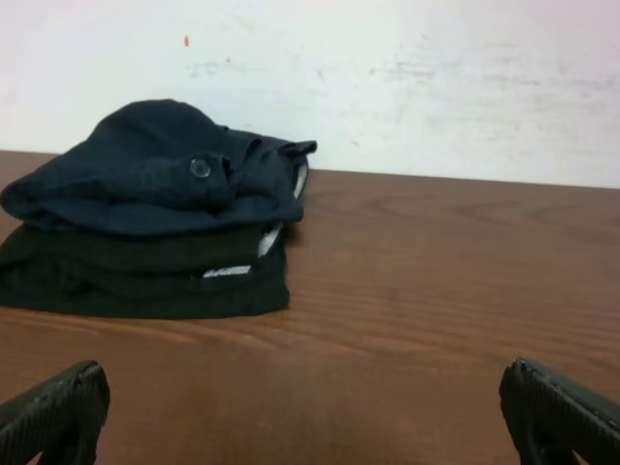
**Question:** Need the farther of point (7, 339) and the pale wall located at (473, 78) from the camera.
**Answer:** the pale wall located at (473, 78)

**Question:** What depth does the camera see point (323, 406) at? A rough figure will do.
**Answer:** approximately 280 mm

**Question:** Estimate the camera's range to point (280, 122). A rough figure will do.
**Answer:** approximately 589 mm

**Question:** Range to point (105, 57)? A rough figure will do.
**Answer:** approximately 560 mm

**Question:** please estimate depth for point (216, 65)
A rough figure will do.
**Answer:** approximately 557 mm

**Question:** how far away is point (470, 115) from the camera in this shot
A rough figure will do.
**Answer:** approximately 570 mm

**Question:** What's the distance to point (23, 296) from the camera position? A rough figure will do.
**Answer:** approximately 342 mm

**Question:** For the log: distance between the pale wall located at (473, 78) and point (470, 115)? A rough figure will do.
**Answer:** approximately 49 mm

